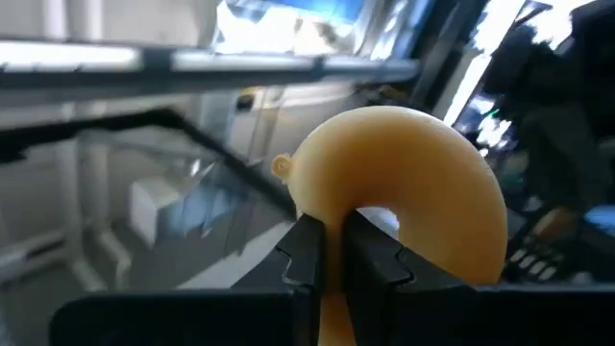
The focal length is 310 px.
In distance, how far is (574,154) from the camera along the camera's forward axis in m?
0.18

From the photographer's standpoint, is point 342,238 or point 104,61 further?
point 104,61

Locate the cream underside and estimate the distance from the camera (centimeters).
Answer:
(404, 201), 10.3 centimeters

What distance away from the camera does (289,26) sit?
2066mm

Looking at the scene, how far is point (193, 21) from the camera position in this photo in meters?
1.63

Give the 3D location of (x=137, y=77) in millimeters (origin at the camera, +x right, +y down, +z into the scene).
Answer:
(-655, -368, 1215)

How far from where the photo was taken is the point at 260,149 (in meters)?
2.77

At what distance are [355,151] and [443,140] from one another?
1.19 inches

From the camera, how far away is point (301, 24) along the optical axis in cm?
212.5

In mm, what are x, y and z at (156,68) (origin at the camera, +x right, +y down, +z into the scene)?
(-602, -414, 1255)

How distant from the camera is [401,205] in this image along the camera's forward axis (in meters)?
0.10

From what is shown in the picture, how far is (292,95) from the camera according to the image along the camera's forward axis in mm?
2802

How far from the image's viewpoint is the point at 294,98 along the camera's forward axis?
2.83 metres

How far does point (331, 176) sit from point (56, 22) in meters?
1.58

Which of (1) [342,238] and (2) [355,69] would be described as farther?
(2) [355,69]

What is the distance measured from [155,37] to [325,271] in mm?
1752

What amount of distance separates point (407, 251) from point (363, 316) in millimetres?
21
